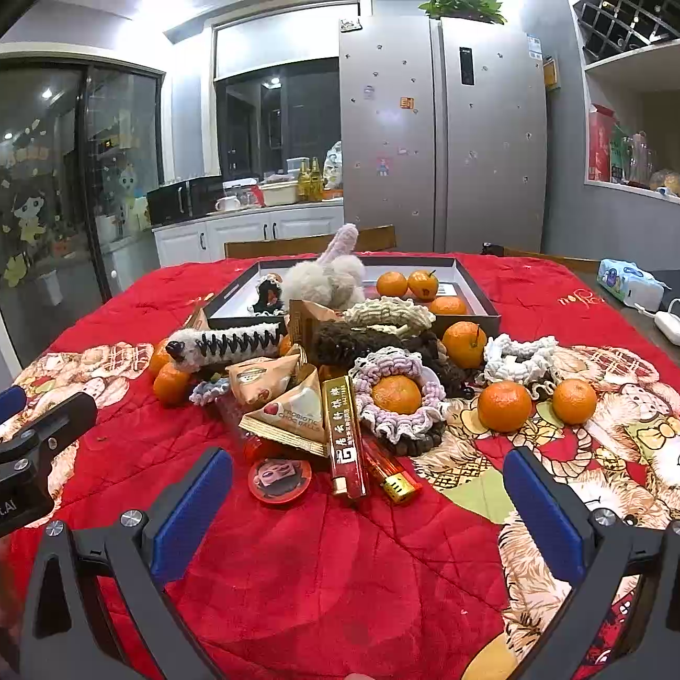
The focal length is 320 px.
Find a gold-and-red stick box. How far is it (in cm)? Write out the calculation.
Location: (345, 445)
Edges: (327, 440), (360, 436)
Size in pixels = sqrt((360 - 327)^2 + (440 - 436)^2) = 33 px
Actual size: about 1.9 cm
Distance from the camera = focal length * actual size / size in pixels = 320 * 1.9 / 33 = 18.4 cm
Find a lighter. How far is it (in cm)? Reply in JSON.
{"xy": [392, 473], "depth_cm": 17.1}
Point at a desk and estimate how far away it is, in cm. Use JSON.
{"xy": [368, 575], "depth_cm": 12.9}
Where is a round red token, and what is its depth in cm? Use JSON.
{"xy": [279, 479], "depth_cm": 17.1}
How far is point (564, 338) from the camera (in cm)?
32.1
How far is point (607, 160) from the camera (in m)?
0.751
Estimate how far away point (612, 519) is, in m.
0.056
